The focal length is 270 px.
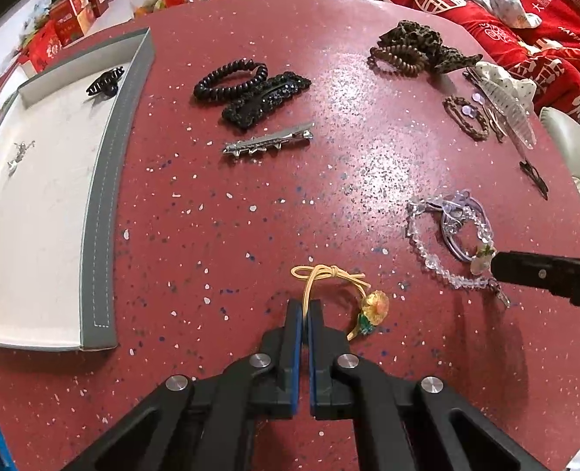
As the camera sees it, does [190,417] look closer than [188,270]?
Yes

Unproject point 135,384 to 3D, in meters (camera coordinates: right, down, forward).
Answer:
(-0.093, 0.087, 0.120)

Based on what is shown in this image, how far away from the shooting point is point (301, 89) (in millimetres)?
199

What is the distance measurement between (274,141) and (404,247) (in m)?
0.111

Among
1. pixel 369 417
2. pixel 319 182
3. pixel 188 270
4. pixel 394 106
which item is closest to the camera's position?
pixel 369 417

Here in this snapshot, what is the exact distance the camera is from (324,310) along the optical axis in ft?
0.473

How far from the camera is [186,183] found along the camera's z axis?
165mm

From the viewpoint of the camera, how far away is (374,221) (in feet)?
0.541

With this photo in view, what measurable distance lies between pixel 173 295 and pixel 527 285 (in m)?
0.205

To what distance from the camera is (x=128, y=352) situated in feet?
0.415

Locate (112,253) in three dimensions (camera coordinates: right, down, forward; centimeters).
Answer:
(-11.2, 1.1, 14.1)

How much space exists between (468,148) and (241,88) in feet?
0.682

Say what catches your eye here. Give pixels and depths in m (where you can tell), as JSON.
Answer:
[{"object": "bracelet", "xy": [422, 242]}, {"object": "yellow hair tie", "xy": [329, 274]}, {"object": "brown braided tie", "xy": [465, 118]}, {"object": "leopard scrunchie", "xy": [424, 43], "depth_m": 0.210}, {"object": "black barrette", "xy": [266, 101], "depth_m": 0.183}, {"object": "black spiral tie", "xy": [229, 79]}]

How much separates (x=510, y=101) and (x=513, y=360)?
0.287 meters

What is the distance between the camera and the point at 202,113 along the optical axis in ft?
0.611

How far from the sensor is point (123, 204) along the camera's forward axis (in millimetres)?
157

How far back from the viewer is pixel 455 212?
17.2 cm

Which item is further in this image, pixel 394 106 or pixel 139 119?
pixel 394 106
